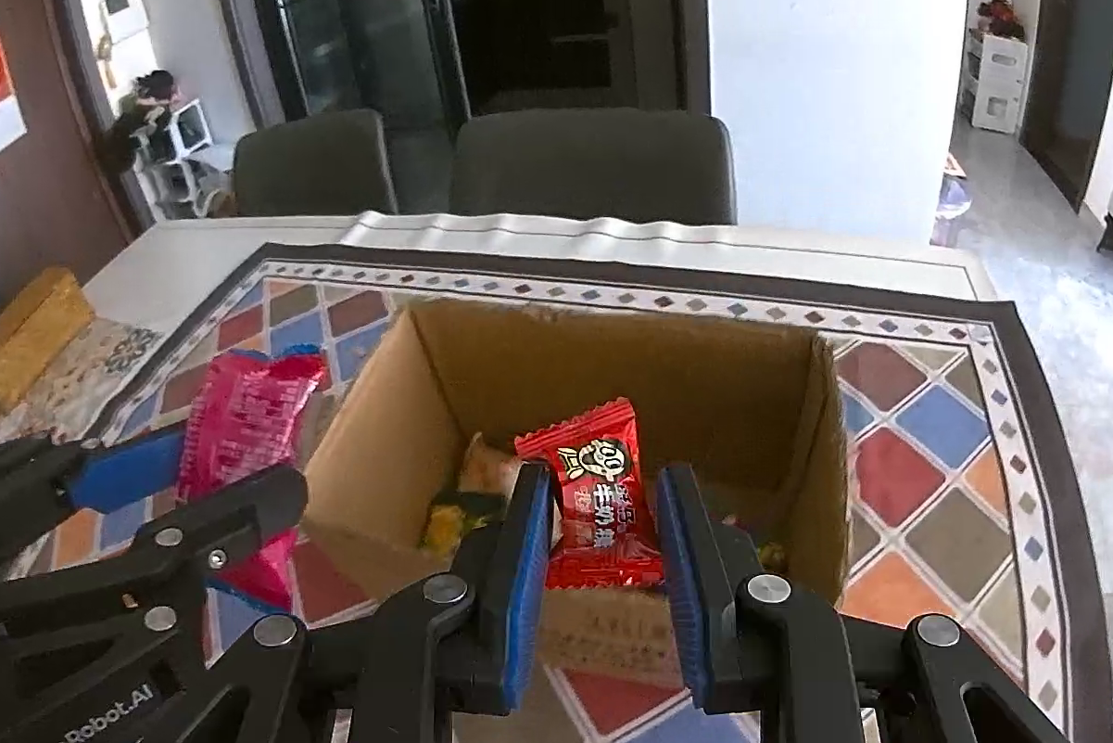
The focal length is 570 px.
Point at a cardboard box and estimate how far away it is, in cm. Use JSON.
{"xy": [727, 397], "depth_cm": 30.6}
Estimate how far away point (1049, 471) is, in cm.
33.2
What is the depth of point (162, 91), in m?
1.525
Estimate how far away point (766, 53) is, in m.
1.153
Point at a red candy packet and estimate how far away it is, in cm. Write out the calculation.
Location: (608, 539)
Edge pixels: (572, 418), (603, 586)
Size in the image = √((603 − 572)² + (586 − 418)²) = 171 px
True size ≈ 3.7 cm
Depth = focal length × true size ÷ size in the image = 570 × 3.7 ÷ 171 = 12.3 cm
